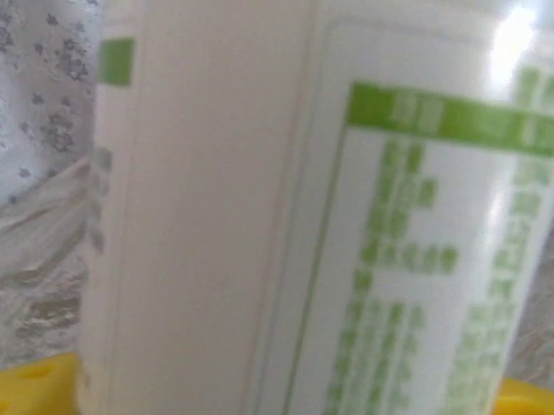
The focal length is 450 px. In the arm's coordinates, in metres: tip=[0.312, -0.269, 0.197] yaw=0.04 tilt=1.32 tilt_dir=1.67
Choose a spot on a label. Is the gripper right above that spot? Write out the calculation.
Label: at (448, 113)
Where the gripper would land: (241, 377)
Gap right in the image ~ 0.037 m
Gap up in the image ~ -0.007 m, ignoring height (the point only appears above the landing spot because of the viewpoint)
Image right, in the arm's axes = (cos(yaw), sin(yaw)) = (cos(0.04), sin(0.04)) = (0.999, 0.040)
Image up, in the arm's axes = (-sin(yaw), cos(yaw)) = (-0.040, 0.999)
Move = gap right * image right + gap up * image up = 0.037 * (0.999, 0.040) + (-0.007) * (-0.040, 0.999) = (0.037, -0.006) m
Goal = tip + move = (0.312, -0.269) + (0.037, -0.006) = (0.349, -0.275) m
Distance to move = sqrt(0.037**2 + (-0.006)**2) = 0.037 m
Lined up (within 0.02 m)? 0.037 >= 0.02, so no
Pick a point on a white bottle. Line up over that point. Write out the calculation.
White bottle: at (339, 118)
Where the gripper would land: (241, 377)
Gap right in the image ~ 0.026 m
Gap up in the image ~ -0.007 m, ignoring height (the point only appears above the landing spot because of the viewpoint)
Image right, in the arm's axes = (cos(yaw), sin(yaw)) = (cos(0.04), sin(0.04)) = (0.999, 0.040)
Image up, in the arm's axes = (-sin(yaw), cos(yaw)) = (-0.040, 0.999)
Move = gap right * image right + gap up * image up = 0.026 * (0.999, 0.040) + (-0.007) * (-0.040, 0.999) = (0.026, -0.006) m
Goal = tip + move = (0.312, -0.269) + (0.026, -0.006) = (0.338, -0.275) m
Distance to move = sqrt(0.026**2 + (-0.006)**2) = 0.027 m
Lined up before moving (within 0.02 m)? 0.027 >= 0.02, so no
